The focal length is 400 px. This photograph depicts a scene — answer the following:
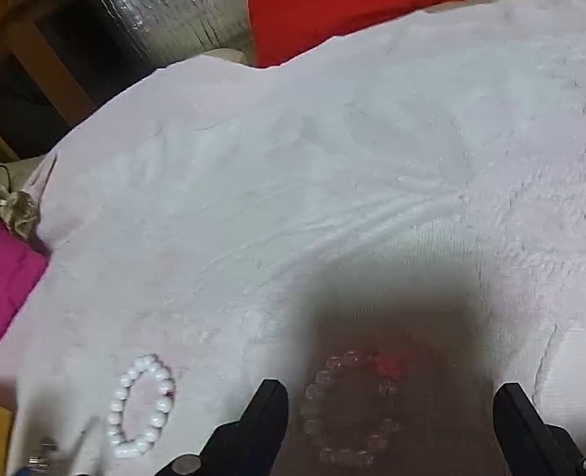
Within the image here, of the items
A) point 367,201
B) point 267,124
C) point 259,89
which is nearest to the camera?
point 367,201

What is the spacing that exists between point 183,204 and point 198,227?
0.057 m

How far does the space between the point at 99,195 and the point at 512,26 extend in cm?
57.5

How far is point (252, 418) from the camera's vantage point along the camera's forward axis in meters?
0.097

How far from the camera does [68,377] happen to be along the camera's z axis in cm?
29.1

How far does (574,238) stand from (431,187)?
0.081m

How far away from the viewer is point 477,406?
0.122m

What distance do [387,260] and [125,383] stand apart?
0.186m

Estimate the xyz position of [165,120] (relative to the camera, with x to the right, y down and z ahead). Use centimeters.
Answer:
(-17.3, -15.5, 49.5)

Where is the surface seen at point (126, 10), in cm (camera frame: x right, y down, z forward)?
(-46.1, -58.6, 84.6)

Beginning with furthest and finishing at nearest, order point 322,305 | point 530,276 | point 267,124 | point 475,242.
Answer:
point 267,124 → point 322,305 → point 475,242 → point 530,276

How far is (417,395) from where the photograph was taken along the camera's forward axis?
136mm

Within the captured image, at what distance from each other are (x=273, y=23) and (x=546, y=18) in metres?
0.462

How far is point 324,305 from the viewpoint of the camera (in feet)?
0.611

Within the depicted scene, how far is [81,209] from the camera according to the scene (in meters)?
0.584

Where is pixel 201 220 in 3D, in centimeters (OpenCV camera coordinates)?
(-7.2, -1.5, 31.0)

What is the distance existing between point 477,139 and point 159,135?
0.402m

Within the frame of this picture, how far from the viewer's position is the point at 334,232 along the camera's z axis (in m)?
0.216

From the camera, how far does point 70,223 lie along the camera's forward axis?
60.0cm

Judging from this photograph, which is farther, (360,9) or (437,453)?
(360,9)

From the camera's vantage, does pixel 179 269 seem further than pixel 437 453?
Yes

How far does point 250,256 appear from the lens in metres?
0.242

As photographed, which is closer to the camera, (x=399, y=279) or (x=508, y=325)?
(x=508, y=325)
